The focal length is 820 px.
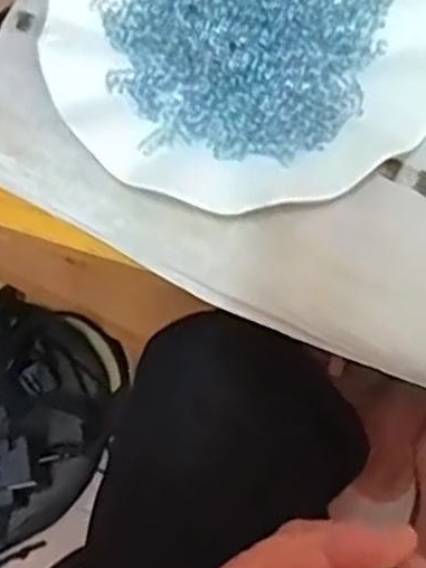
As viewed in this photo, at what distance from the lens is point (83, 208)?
1.227 ft

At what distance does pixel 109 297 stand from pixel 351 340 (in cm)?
42.1

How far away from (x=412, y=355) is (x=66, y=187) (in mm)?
171

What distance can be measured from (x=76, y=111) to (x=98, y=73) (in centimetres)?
2.5

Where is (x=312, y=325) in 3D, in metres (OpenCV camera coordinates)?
(0.043, 0.018, 0.349)

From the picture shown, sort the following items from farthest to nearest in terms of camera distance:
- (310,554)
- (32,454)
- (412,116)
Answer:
(32,454) > (412,116) > (310,554)

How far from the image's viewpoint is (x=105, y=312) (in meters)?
0.743

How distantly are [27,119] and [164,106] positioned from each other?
0.221ft

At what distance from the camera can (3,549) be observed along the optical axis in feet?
2.731

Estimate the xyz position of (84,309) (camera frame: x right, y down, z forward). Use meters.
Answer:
(-0.116, 0.023, 0.753)

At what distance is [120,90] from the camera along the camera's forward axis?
1.252ft

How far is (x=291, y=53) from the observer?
36.3 centimetres

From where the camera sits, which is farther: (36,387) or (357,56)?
(36,387)

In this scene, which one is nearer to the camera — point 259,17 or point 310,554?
point 310,554

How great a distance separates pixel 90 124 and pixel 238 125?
66 mm

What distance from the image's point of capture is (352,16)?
37.8cm

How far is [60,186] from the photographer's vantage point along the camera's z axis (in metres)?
0.378

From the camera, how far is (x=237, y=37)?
0.362 m

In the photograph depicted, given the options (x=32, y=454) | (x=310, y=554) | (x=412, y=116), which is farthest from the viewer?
(x=32, y=454)

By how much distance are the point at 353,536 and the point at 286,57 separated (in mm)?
212

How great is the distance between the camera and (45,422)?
33.56 inches

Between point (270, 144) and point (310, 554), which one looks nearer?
point (310, 554)

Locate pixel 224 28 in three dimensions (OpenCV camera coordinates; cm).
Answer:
(0.5, -11.2, 36.3)
